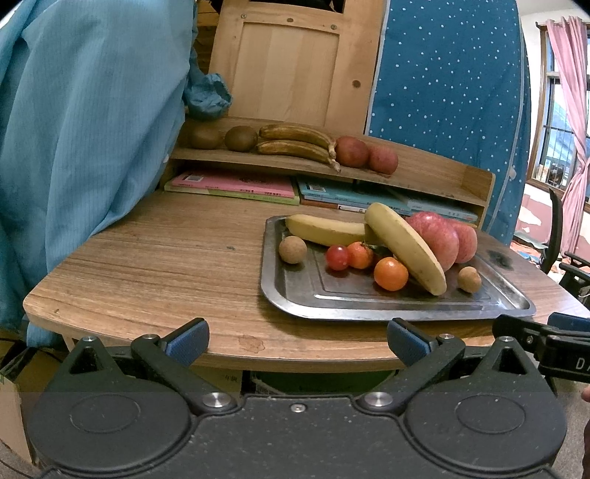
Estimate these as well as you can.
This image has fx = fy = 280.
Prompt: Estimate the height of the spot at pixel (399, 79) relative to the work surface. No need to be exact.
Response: 11 inches

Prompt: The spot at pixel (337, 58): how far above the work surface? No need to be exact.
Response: 12 inches

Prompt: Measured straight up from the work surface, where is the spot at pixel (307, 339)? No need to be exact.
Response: 0 inches

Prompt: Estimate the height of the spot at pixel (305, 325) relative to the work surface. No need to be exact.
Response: 0 inches

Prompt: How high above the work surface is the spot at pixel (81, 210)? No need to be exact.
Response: 1 inch

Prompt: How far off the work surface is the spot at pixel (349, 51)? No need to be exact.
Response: 13 inches

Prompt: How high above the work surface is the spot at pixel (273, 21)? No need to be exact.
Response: 14 inches

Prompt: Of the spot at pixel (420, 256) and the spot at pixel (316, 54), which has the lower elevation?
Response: The spot at pixel (420, 256)

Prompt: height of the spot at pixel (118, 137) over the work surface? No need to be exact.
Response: 4 inches

